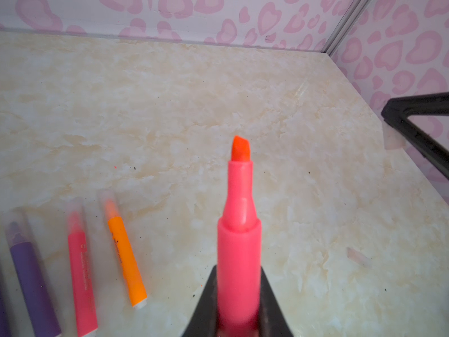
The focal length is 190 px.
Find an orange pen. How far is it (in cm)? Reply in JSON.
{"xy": [105, 194], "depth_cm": 24.6}
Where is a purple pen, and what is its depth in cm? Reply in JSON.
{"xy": [44, 321], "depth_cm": 17.0}
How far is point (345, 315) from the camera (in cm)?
26.7
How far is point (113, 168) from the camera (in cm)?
26.4
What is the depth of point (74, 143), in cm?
26.4
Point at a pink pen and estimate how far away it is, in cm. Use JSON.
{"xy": [233, 266], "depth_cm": 5.8}
